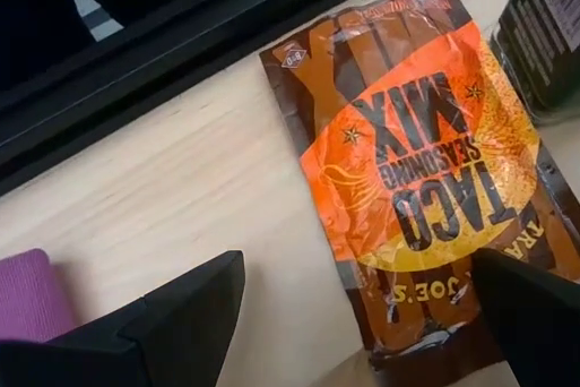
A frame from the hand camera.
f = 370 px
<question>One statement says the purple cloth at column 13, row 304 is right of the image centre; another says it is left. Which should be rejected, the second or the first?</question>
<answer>the first</answer>
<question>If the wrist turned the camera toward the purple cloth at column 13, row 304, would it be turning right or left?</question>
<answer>left</answer>
